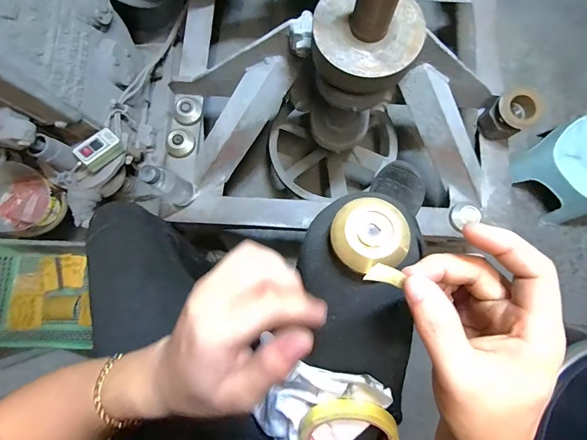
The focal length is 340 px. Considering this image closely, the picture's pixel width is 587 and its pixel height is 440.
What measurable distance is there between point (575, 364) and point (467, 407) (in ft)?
2.247

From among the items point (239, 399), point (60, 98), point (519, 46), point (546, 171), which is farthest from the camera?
point (519, 46)

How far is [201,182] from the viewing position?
2.250ft

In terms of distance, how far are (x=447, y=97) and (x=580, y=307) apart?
0.728 meters

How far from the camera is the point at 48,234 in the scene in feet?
2.431

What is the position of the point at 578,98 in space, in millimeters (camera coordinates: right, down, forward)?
(842, -362, 968)

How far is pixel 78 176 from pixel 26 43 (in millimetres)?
262

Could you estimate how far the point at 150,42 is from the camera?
84.5cm

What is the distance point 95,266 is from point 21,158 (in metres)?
0.447

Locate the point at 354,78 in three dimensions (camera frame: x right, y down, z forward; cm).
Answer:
(7.9, -18.4, 42.4)

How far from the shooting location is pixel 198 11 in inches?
29.05

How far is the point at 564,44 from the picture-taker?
97.3 centimetres

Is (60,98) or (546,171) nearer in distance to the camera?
(60,98)

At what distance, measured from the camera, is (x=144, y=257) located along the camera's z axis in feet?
1.756

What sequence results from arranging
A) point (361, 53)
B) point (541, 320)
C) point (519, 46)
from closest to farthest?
1. point (541, 320)
2. point (361, 53)
3. point (519, 46)

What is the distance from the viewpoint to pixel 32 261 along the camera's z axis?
0.749 metres

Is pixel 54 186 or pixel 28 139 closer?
pixel 28 139

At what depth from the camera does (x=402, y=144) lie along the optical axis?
99.7 centimetres

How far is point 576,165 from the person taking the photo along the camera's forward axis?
0.753 meters

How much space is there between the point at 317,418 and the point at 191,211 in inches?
18.83

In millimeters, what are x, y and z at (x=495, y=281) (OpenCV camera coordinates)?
(120, 36, 201)

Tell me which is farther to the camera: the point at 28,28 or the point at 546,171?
the point at 546,171

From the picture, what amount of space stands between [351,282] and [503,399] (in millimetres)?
122
